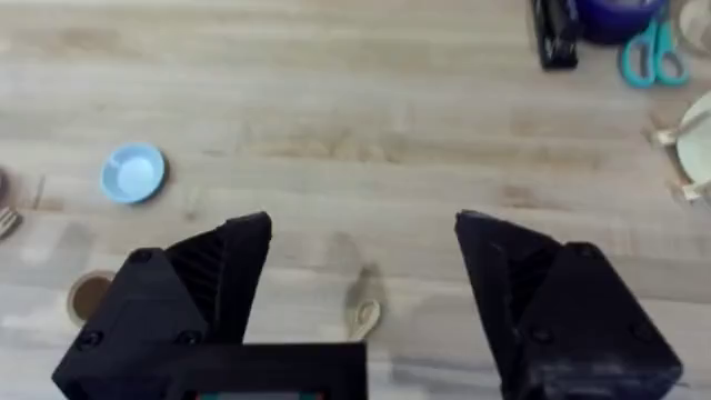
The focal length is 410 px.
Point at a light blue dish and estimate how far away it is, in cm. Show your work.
Location: (134, 166)
Edges: (101, 173), (164, 173)
Apparent size = 164 − 101 = 63 px
Real size ≈ 8.1 cm
Depth = focal length × real size ÷ apparent size = 410 × 8.1 ÷ 63 = 52.7 cm
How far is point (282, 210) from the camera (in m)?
0.48
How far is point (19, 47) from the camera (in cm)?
57.6
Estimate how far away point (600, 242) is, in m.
0.45
